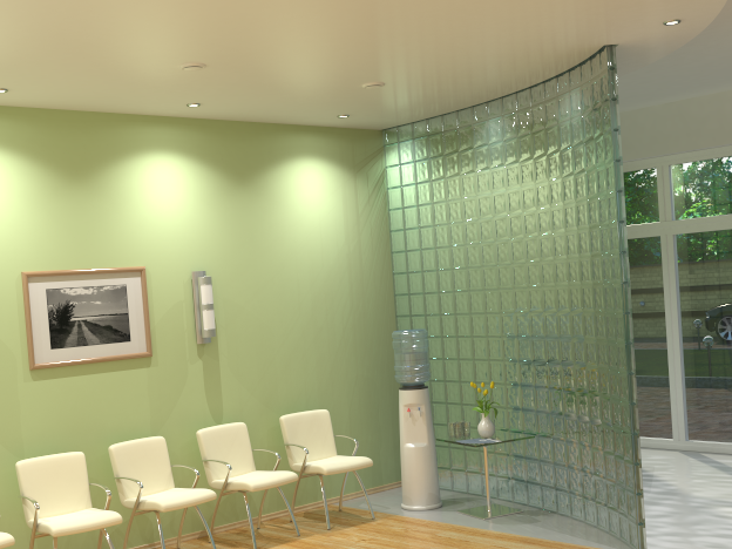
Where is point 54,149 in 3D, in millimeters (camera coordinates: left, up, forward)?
(2262, 905, 7566)

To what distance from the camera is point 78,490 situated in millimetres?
7213

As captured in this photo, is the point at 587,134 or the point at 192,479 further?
the point at 192,479

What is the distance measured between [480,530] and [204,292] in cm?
282

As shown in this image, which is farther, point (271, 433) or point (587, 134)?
point (271, 433)

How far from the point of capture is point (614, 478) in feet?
23.9

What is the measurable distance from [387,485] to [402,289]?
183cm

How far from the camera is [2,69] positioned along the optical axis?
6.25 metres

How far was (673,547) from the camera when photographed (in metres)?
6.96

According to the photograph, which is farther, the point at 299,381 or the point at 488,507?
the point at 299,381

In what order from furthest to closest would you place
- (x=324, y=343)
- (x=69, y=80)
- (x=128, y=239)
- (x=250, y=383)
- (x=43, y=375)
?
(x=324, y=343), (x=250, y=383), (x=128, y=239), (x=43, y=375), (x=69, y=80)

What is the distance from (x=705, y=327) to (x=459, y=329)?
2834mm

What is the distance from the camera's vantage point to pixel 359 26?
5887 millimetres

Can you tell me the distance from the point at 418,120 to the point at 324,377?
2443mm

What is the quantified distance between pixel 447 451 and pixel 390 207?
232 centimetres

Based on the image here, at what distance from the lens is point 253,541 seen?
767cm

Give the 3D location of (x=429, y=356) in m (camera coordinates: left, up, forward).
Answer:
(-0.58, -0.74, 9.47)

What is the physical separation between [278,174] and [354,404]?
2.18 metres

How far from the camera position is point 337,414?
925 cm

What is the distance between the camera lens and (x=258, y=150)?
8.83 m

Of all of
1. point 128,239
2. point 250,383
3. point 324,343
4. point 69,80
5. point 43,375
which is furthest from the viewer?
point 324,343

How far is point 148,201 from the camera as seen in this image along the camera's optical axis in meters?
8.07

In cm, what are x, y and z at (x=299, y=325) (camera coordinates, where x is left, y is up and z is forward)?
(58, -44, 902)
